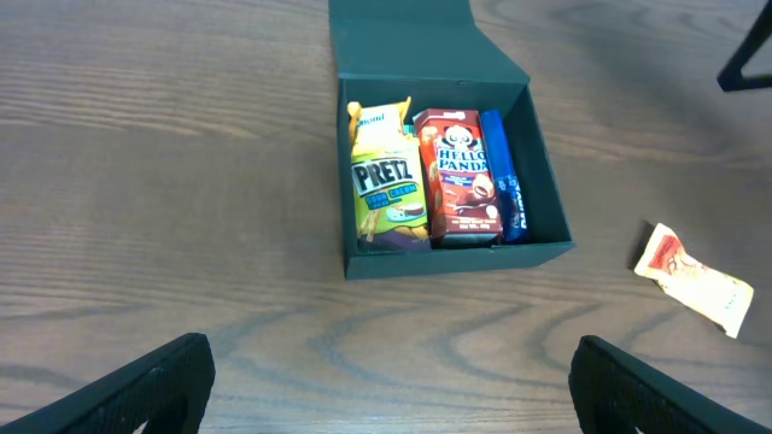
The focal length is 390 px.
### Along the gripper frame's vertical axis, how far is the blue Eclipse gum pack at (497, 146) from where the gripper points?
Down by 1.6 inches.

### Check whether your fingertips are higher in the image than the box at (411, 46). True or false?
False.

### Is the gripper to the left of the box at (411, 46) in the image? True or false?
True.

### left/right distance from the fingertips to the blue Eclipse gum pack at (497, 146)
Right by 4.5 inches.

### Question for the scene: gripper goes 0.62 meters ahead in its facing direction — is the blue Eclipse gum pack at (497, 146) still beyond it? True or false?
False.

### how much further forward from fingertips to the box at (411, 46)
16.6 inches.

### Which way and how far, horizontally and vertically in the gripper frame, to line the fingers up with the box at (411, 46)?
Right by 1.0 inches, then up by 2.0 inches.

